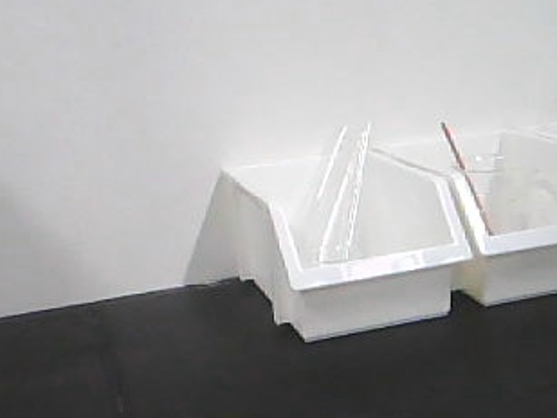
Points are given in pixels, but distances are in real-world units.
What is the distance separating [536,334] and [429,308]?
91mm

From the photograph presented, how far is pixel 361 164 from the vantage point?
891mm

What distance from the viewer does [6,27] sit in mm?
802

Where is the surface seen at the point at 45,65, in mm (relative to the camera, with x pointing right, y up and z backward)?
(-209, 129, -817)

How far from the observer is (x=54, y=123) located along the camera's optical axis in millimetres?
829

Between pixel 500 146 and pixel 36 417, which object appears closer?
pixel 36 417

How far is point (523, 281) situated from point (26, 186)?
0.456 meters

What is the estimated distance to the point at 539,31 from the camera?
94.7 centimetres

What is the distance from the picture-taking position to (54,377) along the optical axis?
0.684 metres

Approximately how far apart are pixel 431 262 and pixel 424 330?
2.20 inches

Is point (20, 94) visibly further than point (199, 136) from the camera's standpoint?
No

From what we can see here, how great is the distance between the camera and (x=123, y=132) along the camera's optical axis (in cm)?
84.7

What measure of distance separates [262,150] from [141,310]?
0.200 meters

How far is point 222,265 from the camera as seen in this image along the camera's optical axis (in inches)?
35.33

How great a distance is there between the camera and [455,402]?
1.896 ft

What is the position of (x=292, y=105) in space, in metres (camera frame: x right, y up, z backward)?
(0.015, 0.103, -0.888)

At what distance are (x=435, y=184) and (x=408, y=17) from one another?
0.775ft

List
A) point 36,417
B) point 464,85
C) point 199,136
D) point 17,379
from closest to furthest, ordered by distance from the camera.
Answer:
1. point 36,417
2. point 17,379
3. point 199,136
4. point 464,85

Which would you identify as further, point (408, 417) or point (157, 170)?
point (157, 170)

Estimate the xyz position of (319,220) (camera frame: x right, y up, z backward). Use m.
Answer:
(0.042, -0.012, -0.883)

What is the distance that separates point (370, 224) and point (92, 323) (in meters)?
0.278

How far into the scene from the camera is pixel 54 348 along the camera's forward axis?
29.37 inches

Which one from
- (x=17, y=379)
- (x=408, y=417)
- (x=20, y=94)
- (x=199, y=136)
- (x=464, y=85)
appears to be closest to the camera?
(x=408, y=417)
